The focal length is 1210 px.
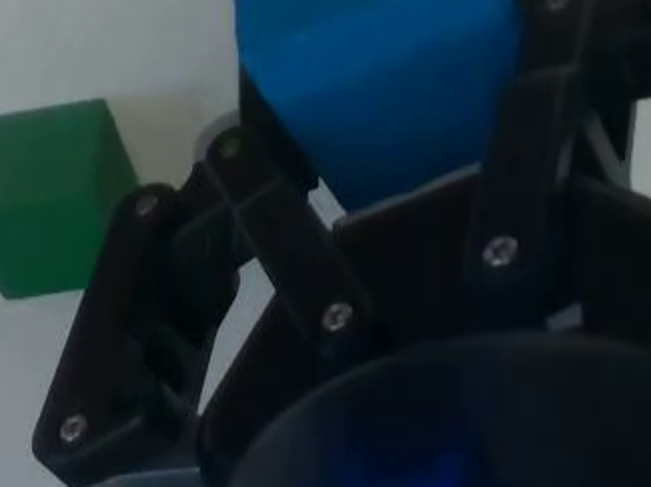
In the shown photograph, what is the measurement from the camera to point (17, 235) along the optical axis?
424mm

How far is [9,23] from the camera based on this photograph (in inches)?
16.51

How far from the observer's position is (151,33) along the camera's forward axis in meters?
0.424

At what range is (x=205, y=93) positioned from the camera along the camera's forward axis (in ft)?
1.454

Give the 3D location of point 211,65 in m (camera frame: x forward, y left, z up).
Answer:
(0.434, 0.041, 0.064)

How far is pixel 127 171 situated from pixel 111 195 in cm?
2.7

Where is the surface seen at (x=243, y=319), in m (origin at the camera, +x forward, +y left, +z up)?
(0.537, 0.036, -0.034)

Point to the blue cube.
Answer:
(373, 33)

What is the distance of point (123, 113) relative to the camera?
1.475 feet

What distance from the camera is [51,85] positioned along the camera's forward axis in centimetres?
43.9

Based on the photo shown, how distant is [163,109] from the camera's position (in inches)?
17.68

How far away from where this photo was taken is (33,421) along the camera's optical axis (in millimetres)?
588
